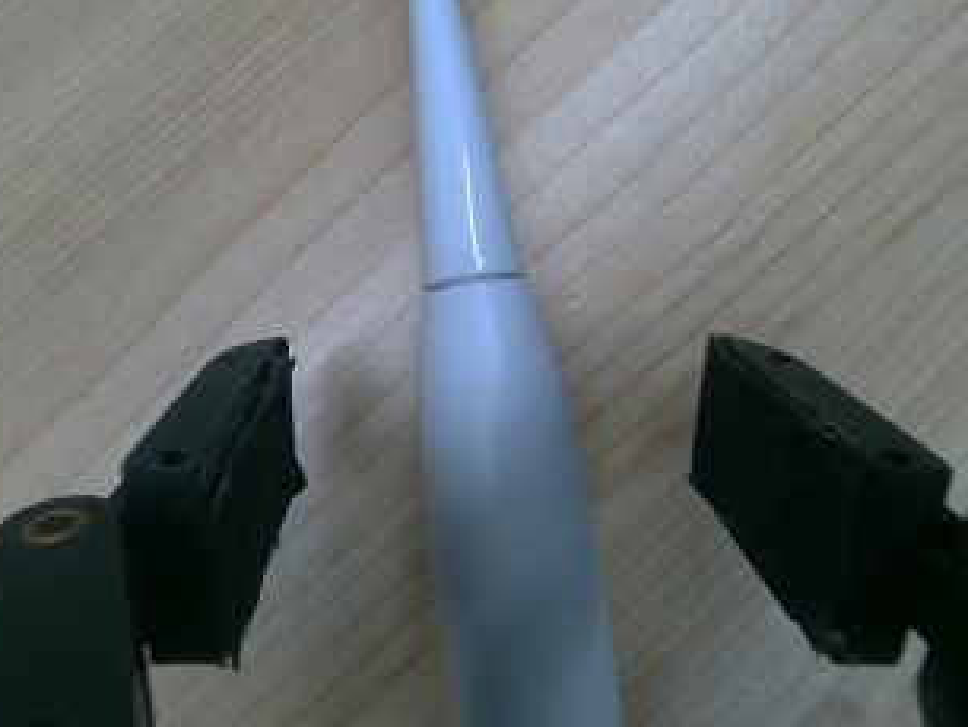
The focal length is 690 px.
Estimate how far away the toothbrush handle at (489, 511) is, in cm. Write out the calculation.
Physical size: about 2.2 cm
Endpoints: (430, 521), (581, 497)
Apparent size = sqrt((581 - 430)^2 + (521 - 497)^2) = 153 px
Depth = focal length * physical size / apparent size = 690 * 2.2 / 153 = 9.9 cm
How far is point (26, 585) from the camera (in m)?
0.057
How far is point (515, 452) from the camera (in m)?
0.095
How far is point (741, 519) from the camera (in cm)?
8.4
